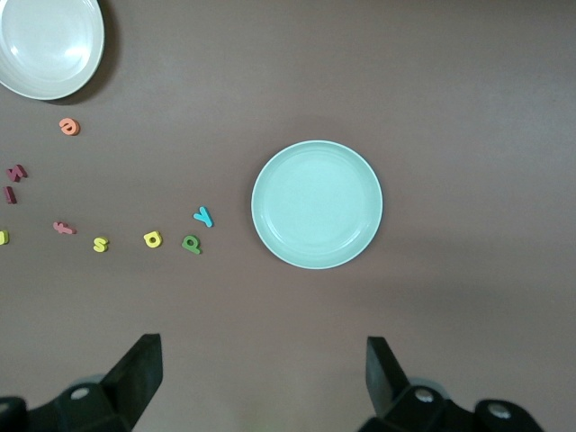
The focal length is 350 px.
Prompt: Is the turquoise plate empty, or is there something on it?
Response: The turquoise plate is empty.

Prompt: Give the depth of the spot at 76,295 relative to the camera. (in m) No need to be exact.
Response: About 0.61 metres.

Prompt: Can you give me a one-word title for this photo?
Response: Tabletop

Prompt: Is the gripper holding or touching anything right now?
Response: No, nothing

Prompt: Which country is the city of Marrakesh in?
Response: Marrakesh is in Morocco.

